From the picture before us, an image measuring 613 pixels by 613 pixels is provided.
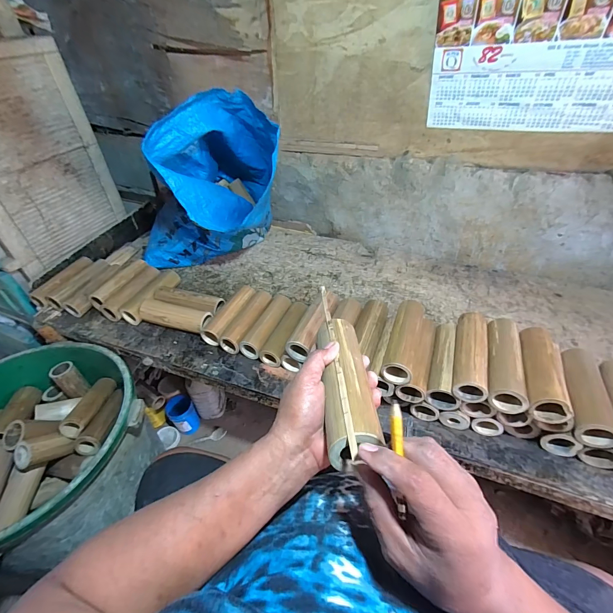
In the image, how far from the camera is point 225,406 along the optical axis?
4.076ft

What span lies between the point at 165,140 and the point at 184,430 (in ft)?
3.070

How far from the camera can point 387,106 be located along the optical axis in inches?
36.26

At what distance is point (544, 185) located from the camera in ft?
2.823

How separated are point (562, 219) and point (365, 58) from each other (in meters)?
0.686

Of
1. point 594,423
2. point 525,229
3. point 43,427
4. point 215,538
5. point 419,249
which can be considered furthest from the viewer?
point 419,249

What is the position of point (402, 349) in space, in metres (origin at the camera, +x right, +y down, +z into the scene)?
(0.165, 0.075, 0.560)

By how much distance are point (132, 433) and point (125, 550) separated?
51.0 cm

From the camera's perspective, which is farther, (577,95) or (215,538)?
(577,95)

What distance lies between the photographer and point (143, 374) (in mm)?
1214

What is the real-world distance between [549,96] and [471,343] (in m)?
0.629

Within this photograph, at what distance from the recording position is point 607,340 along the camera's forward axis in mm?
785

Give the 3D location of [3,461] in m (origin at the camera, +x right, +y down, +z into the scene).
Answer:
(-0.617, 0.316, 0.659)

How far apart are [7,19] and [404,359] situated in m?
1.145

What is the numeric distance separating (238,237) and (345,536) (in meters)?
0.918

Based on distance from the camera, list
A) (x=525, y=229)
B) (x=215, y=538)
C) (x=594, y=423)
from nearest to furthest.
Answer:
(x=215, y=538) < (x=594, y=423) < (x=525, y=229)

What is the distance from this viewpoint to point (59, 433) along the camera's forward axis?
70.2 centimetres

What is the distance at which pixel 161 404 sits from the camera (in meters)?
1.106

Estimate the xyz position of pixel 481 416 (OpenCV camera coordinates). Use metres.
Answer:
(0.309, 0.195, 0.572)

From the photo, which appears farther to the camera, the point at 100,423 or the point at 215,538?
the point at 100,423

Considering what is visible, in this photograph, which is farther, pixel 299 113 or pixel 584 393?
pixel 299 113

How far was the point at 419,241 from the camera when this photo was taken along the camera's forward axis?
1096 mm

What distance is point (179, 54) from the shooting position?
94.8 cm
